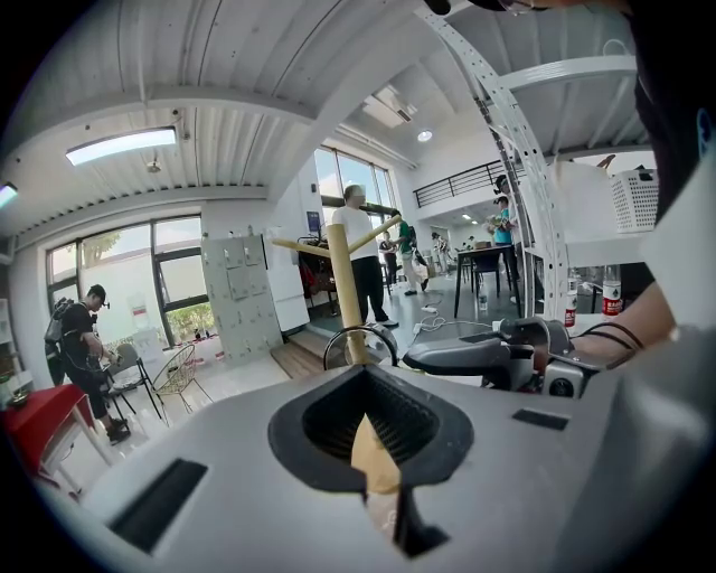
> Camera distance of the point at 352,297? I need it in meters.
About 0.178 meters.
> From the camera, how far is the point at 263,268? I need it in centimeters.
Somewhere near 240.9 centimeters.
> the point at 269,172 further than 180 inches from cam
nope
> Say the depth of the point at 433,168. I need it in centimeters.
The point at 433,168 sits about 566.2 centimeters away.
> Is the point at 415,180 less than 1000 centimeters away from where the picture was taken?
yep
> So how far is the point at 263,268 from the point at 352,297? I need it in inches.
Looks like 106.6 inches.
